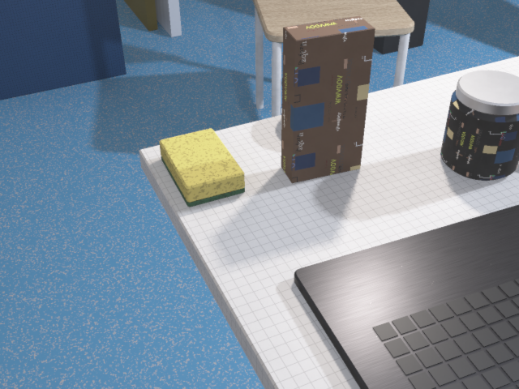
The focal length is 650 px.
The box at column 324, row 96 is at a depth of 69.5 centimetres.
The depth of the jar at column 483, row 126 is 70.7 centimetres.
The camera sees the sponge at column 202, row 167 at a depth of 73.1 centimetres.
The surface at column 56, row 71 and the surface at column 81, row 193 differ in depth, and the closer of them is the surface at column 81, row 193.
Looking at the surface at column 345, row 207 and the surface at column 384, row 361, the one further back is the surface at column 345, row 207.
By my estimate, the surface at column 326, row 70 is 67.7 centimetres from the camera.
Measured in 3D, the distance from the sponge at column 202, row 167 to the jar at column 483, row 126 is 31.3 centimetres.
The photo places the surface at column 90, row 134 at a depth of 227.4 centimetres.
